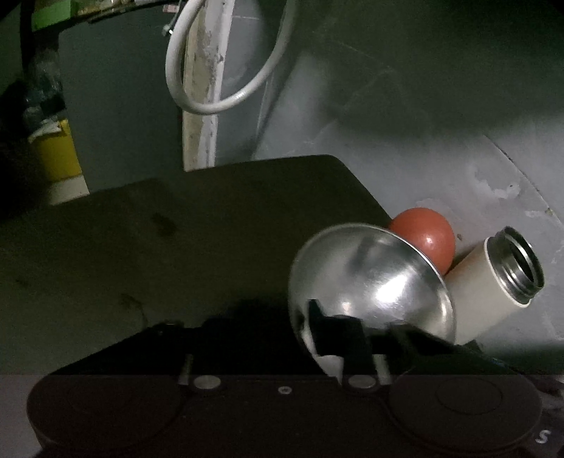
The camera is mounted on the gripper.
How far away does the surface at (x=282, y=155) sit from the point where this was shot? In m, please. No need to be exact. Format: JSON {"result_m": 0.46}
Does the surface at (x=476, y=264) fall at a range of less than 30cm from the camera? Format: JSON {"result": true}
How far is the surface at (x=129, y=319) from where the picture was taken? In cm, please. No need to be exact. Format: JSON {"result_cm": 15}
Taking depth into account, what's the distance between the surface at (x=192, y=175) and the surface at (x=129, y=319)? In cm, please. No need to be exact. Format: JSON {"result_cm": 15}
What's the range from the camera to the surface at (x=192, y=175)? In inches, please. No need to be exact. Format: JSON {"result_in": 10}
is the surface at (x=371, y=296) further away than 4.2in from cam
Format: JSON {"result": true}
